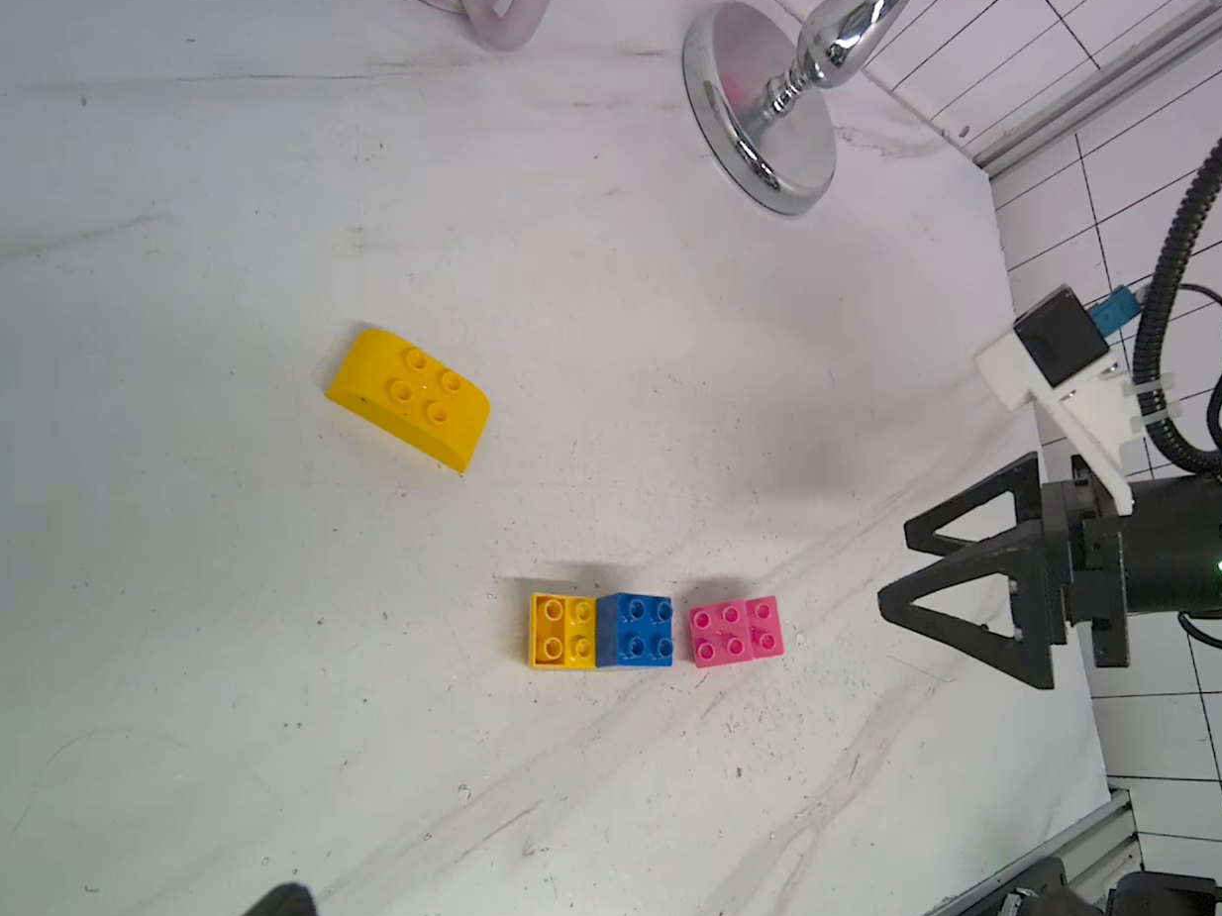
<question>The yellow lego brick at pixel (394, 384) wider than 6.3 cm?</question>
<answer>No.</answer>
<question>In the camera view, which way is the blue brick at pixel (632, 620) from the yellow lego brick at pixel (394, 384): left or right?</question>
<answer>Right.</answer>
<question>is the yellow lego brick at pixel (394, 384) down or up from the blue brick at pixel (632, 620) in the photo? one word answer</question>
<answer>Up.</answer>
